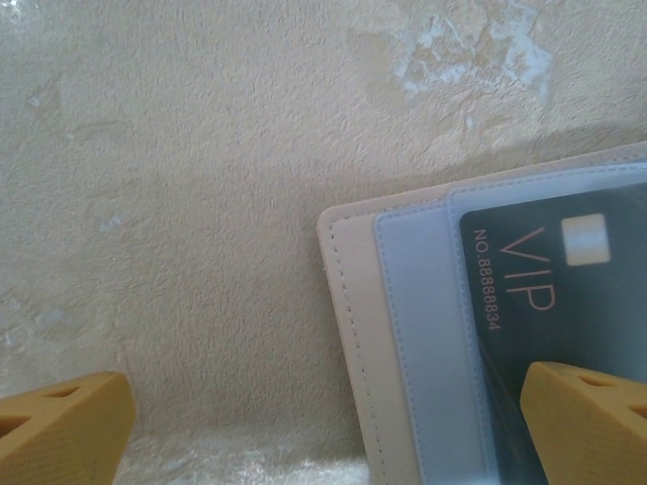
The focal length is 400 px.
Farther one, pixel column 580, row 448 or pixel column 130, row 223?
Answer: pixel column 130, row 223
Tell me the distance from the camera to pixel column 48, row 362.
Answer: 10.0 centimetres
How far away from the viewer does pixel column 547, row 59 sit?
Answer: 10.3 centimetres
Where along the depth axis is pixel column 221, row 36, counting from the camera?
Answer: 10.0 centimetres
